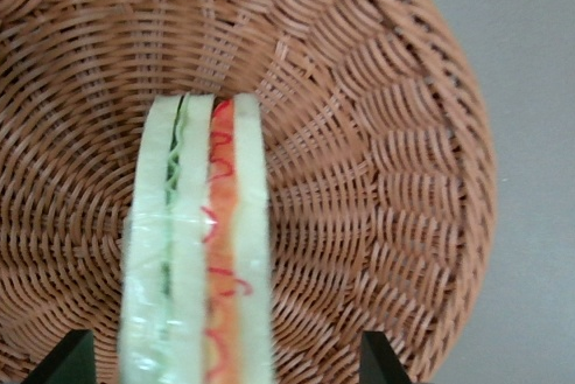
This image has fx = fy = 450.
[request] Scanning this image right to left, as in Arabic, would you reach the sandwich at (197, 280) before or after the centre?
[reply] after
[request] A person stands in front of the camera, facing it. Which of their hands, right or left, is farther from the sandwich at (197, 280)?
[reply] left
